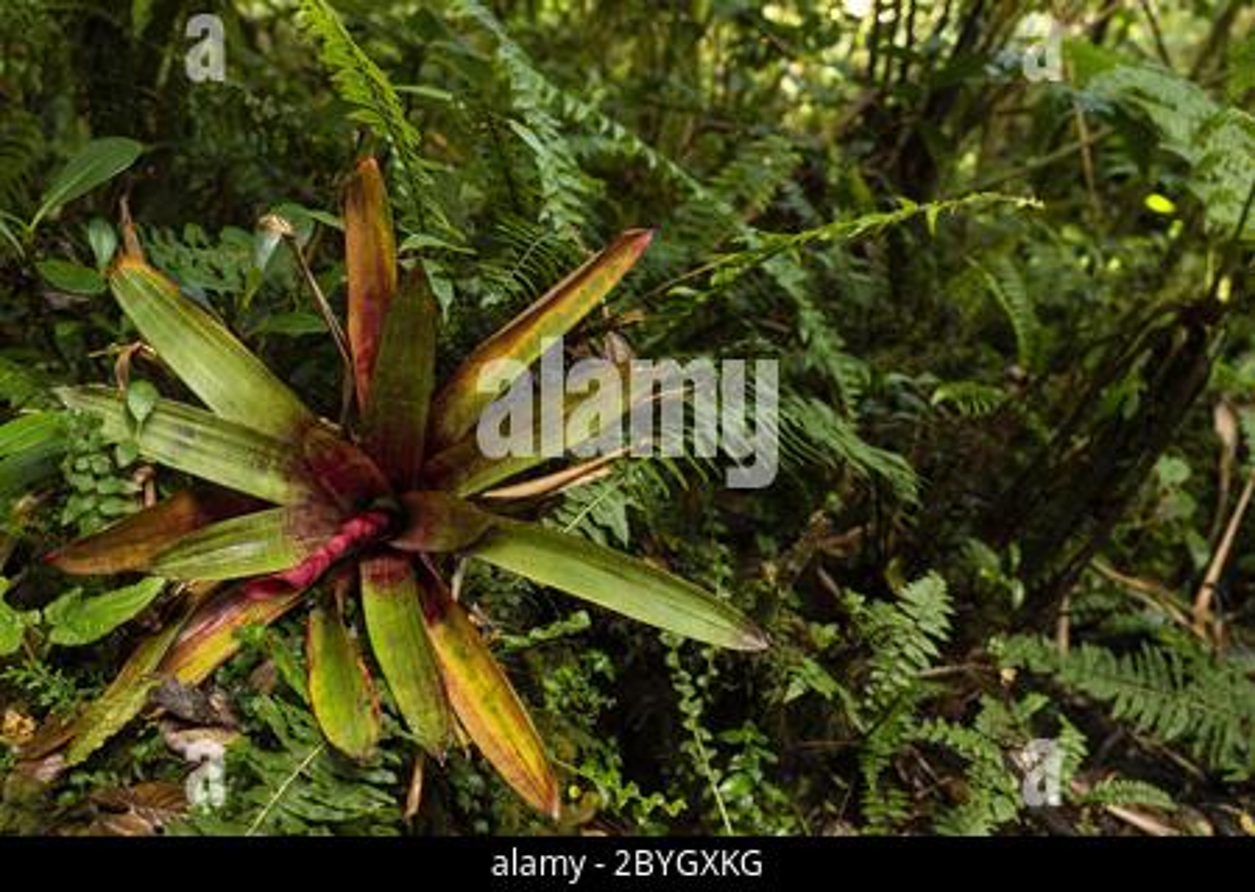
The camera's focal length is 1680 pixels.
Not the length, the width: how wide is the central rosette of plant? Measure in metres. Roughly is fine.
0.6
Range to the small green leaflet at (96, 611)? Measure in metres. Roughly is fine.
1.2
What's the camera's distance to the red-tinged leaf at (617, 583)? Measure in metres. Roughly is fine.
1.3
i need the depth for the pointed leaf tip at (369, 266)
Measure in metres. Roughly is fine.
1.3
